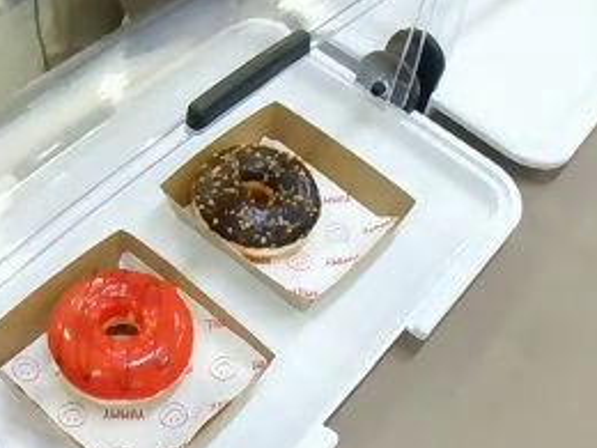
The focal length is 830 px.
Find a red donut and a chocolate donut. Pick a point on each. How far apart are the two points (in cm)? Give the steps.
Red donut: at (120, 331), depth ≈ 51.2 cm
Chocolate donut: at (258, 196), depth ≈ 59.3 cm
Difference across the image ≈ 12.5 cm
Depth difference = 59.3 − 51.2 = 8.1 cm
Total distance = √(difference across the image² + depth difference²) = √(12.5² + 8.1²) = 14.9 cm
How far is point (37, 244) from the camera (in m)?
0.365
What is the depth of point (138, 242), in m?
0.543
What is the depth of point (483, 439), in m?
0.566
